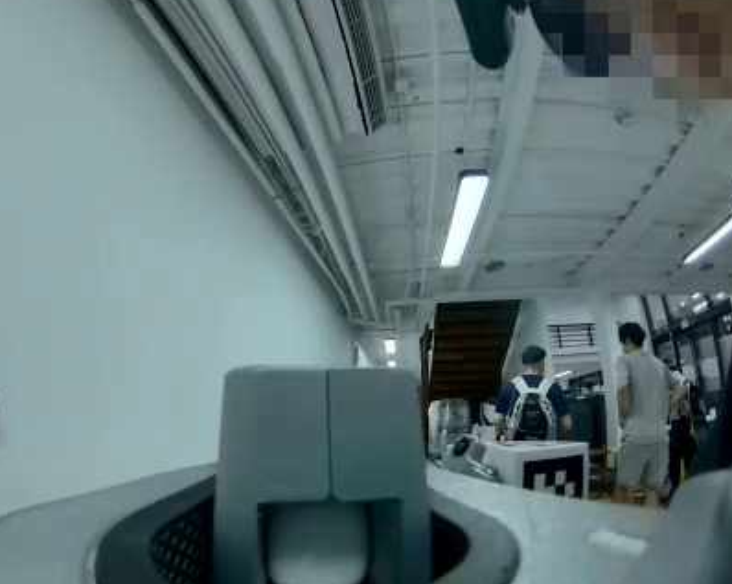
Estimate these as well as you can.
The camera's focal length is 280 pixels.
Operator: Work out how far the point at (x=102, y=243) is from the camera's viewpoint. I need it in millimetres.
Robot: Depth: 627 mm.
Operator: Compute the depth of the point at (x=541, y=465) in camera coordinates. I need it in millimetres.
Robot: Somewhere near 150 mm.
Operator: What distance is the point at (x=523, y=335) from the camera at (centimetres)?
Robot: That's 400.7 cm.
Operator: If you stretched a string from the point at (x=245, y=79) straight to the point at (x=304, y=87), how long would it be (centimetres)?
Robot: It comes to 28.8 cm.
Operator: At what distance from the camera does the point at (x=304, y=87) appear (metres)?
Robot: I'd estimate 1.174 m.
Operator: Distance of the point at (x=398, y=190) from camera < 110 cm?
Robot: no
